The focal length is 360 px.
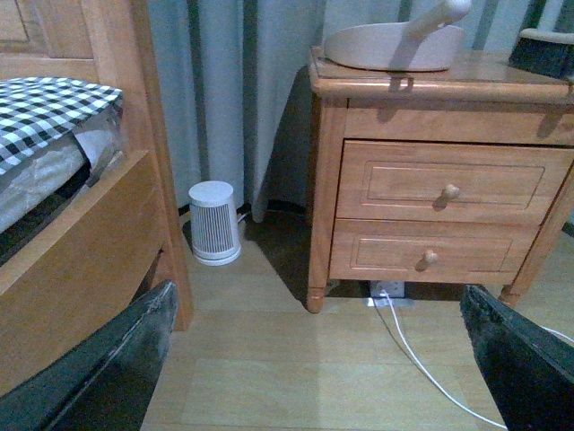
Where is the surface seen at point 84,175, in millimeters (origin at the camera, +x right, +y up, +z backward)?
(-245, 55, -431)

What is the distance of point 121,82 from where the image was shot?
47.7 cm

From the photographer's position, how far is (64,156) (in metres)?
0.391

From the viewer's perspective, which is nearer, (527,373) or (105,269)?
(527,373)

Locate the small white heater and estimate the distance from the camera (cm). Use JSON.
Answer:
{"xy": [215, 224], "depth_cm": 88.7}

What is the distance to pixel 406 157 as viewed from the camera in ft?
1.926

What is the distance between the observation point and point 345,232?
26.41 inches

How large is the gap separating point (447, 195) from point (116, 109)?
0.535 m

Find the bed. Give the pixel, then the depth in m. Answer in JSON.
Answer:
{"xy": [53, 118], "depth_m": 0.366}

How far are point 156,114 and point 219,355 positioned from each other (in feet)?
1.540

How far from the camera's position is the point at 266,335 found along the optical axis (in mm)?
762

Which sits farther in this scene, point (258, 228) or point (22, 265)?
point (258, 228)

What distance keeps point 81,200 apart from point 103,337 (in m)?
0.376

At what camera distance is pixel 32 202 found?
13.97 inches

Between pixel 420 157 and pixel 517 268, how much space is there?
1.073 feet

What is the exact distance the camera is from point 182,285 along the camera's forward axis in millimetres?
682

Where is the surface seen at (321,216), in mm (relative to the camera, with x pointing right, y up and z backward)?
(64, 7, -651)

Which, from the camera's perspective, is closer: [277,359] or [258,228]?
[277,359]

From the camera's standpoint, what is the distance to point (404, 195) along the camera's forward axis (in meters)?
0.623
